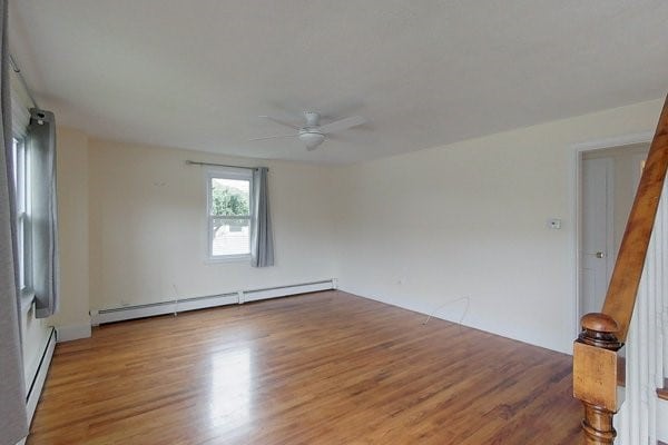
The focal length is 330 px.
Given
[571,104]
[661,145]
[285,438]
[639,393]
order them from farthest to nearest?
1. [571,104]
2. [285,438]
3. [661,145]
4. [639,393]

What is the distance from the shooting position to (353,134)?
12.9 ft

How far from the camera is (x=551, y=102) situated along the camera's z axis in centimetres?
288

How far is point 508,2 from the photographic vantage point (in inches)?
62.3

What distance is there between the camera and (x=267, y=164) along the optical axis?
223 inches

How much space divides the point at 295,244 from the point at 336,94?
12.3 ft

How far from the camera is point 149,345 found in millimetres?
3596

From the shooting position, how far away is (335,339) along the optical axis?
3.79m

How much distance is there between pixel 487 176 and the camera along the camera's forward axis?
4.07 metres

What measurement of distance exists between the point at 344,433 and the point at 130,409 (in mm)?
1559

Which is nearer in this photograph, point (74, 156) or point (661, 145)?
point (661, 145)

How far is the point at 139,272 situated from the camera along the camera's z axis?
14.9 feet

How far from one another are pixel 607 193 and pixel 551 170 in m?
0.95

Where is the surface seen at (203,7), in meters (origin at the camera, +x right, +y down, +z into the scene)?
(-0.64, -1.06, 1.61)

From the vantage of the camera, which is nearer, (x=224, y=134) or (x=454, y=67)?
(x=454, y=67)

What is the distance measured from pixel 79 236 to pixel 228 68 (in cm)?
302

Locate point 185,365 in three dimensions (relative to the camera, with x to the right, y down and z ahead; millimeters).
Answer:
(-1411, 1358, 3107)

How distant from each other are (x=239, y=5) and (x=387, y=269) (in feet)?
14.6

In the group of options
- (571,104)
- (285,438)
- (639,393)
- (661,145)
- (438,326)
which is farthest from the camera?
(438,326)

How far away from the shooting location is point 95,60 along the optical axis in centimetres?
215

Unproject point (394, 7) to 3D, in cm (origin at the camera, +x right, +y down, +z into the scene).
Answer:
(30, -106, 162)

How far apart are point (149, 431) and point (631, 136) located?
4.51 m

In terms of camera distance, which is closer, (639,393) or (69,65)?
(639,393)
